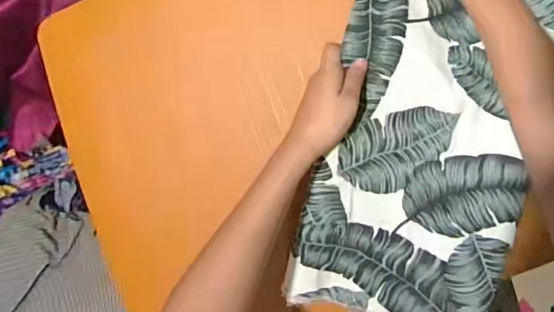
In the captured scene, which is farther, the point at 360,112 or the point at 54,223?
the point at 54,223

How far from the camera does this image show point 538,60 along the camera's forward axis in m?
0.322

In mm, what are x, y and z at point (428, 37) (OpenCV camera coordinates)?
(162, -127, 453)

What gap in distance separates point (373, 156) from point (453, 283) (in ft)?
0.557

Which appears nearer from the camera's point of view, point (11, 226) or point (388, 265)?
point (388, 265)

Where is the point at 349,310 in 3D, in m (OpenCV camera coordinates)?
(0.090, 0.180, 0.550)

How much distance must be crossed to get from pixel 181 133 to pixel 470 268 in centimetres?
40.7

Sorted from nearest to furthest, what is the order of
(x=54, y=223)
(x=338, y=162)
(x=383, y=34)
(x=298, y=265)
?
1. (x=383, y=34)
2. (x=338, y=162)
3. (x=298, y=265)
4. (x=54, y=223)

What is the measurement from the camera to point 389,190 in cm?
49.7

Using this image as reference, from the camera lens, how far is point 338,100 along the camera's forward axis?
1.396ft

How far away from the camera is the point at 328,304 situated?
0.551 m

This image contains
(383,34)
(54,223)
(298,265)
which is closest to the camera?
(383,34)

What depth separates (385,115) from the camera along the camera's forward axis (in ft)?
1.518

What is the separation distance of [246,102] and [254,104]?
0.010 m

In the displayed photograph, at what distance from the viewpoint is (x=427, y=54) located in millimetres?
454

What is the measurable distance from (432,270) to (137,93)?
41.8 centimetres

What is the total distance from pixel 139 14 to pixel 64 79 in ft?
0.376

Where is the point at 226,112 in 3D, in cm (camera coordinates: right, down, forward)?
(-6.6, -6.4, 66.7)

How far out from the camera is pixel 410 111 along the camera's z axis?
18.31 inches

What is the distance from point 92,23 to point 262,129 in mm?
251

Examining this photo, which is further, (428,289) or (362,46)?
(428,289)

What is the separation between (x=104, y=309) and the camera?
0.809 meters

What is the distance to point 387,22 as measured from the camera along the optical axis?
1.412ft
